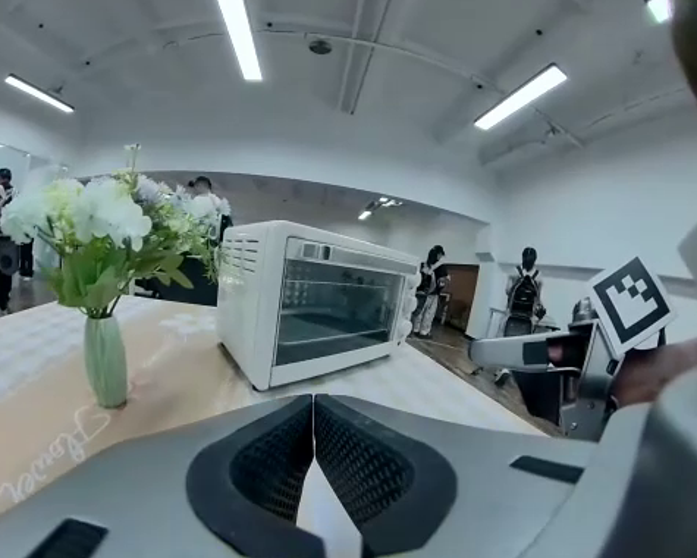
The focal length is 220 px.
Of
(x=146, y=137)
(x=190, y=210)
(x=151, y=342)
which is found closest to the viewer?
(x=190, y=210)

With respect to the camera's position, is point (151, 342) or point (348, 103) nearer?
point (151, 342)

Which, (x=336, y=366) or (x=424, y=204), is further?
(x=424, y=204)

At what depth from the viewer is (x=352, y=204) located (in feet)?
15.718

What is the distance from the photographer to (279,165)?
2998 mm

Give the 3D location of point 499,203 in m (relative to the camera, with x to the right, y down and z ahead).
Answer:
(2.962, -1.462, 3.928)

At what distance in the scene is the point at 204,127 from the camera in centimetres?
260.0

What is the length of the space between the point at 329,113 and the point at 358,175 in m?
1.095

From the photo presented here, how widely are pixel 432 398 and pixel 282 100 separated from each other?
3990 mm

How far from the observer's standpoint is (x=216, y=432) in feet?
0.200

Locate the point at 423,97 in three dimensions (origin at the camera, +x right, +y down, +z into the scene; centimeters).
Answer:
(117.6, -263.5, 275.0)

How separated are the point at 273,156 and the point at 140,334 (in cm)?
328.5

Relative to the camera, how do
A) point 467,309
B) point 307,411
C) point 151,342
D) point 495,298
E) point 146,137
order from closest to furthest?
point 307,411 → point 151,342 → point 146,137 → point 495,298 → point 467,309

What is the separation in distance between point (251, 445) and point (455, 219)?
17.952 feet

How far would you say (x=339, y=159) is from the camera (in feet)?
10.468

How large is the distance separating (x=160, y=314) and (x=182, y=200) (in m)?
0.514

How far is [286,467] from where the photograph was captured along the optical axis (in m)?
0.074

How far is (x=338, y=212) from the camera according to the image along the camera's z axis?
4.745 meters

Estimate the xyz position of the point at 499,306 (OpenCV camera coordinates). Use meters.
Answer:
(2.706, 0.455, 3.673)

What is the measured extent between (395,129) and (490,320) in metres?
3.549

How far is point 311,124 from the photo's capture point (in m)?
2.998

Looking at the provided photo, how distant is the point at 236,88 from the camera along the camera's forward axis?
101.07 inches

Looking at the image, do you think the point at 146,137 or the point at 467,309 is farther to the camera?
the point at 467,309
